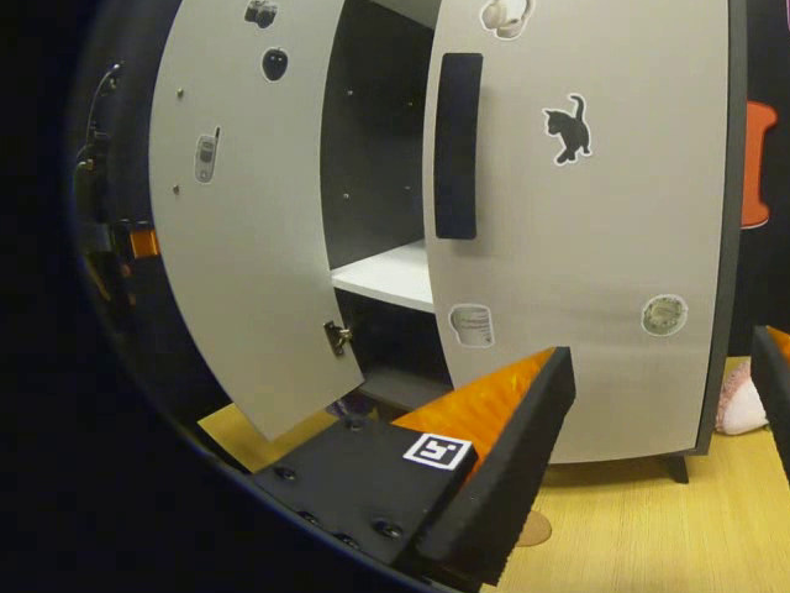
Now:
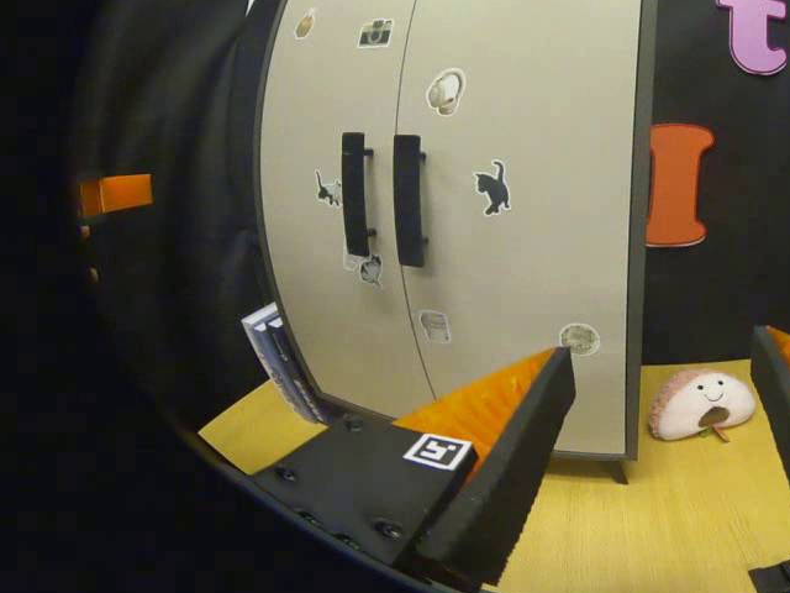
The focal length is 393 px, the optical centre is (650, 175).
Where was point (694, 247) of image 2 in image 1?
[757, 230]
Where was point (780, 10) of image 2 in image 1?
out of view
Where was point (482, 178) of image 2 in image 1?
[554, 116]
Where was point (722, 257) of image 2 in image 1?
[785, 239]
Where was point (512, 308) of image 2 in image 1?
[587, 276]
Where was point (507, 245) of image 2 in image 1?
[585, 201]
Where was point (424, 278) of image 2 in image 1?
[481, 244]
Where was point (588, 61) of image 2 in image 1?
[678, 2]
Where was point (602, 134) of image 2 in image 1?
[697, 76]
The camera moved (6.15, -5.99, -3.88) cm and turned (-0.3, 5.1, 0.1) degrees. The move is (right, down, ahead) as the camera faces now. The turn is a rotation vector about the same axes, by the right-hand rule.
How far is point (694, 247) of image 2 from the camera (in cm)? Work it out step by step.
Same point in image 1: (757, 230)
Lens distortion: too large to triangulate
Estimated depth ≈ 98.6 cm
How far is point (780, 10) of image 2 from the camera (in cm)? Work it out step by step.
Same point in image 1: out of view, so can't triangulate
Estimated depth ≈ 96.8 cm
